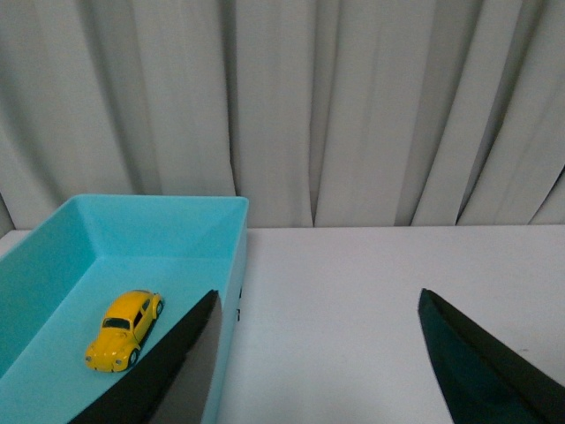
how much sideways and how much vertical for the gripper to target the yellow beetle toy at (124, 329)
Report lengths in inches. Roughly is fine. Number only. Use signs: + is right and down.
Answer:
(-7, +8)
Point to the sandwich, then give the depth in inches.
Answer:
No sandwich in this image
